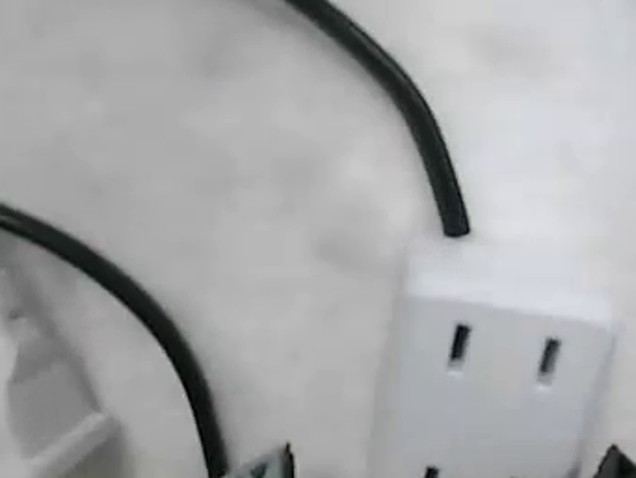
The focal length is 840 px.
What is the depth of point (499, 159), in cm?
11.6
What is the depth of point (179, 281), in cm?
12.4
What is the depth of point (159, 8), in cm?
10.9
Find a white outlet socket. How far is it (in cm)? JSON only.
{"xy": [490, 413], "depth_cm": 12.7}
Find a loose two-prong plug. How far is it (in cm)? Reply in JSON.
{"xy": [28, 434], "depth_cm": 12.9}
